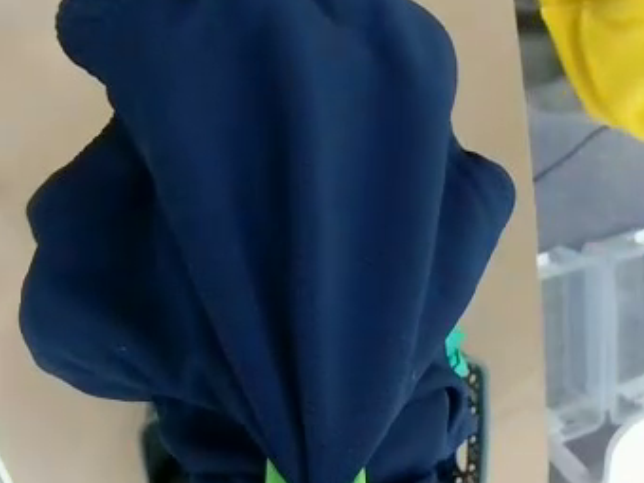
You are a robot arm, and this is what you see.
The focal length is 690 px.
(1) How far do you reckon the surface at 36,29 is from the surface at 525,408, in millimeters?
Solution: 649 millimeters
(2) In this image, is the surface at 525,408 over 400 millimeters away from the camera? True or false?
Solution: True
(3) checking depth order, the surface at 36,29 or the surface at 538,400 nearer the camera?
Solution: The surface at 36,29
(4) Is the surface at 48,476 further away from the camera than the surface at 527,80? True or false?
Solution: False
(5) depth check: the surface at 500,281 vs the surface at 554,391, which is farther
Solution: The surface at 554,391
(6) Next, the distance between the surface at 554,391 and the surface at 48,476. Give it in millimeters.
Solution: 1555 millimeters
